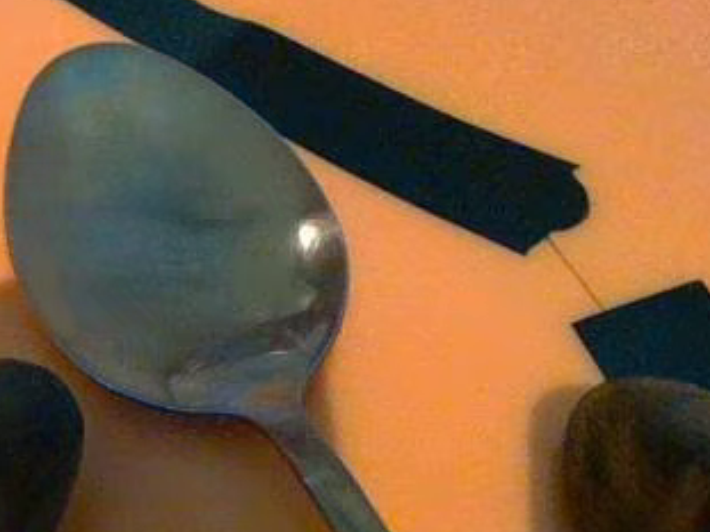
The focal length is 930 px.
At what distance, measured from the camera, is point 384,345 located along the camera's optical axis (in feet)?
0.384

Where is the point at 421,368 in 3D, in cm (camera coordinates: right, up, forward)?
(0.8, -1.3, 11.5)

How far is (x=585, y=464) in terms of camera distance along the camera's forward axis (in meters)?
0.102

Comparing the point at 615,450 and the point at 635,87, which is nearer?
the point at 615,450

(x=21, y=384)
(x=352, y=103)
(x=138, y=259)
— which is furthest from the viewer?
(x=352, y=103)

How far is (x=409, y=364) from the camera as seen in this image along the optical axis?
0.116 m

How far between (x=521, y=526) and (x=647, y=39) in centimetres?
8.0

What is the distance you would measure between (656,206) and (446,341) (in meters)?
0.036

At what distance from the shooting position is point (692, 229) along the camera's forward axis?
128 millimetres

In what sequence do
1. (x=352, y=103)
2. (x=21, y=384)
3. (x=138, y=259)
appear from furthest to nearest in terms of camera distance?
1. (x=352, y=103)
2. (x=138, y=259)
3. (x=21, y=384)

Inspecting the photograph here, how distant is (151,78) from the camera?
129mm

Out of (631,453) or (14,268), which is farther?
(14,268)

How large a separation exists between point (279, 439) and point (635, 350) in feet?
0.152

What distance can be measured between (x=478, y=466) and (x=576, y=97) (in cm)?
6.0

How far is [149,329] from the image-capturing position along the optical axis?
109mm

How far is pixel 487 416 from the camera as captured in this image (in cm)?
11.2

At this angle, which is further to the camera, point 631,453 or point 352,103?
point 352,103

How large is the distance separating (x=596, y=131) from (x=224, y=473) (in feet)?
0.240

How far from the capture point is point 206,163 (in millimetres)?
121

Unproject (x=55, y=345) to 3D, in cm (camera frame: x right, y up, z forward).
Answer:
(-3.7, -1.0, 11.1)

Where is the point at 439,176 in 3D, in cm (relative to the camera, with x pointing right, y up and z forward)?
(1.1, 1.2, 13.3)

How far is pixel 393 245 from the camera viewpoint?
0.125 meters

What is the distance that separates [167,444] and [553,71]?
0.080m
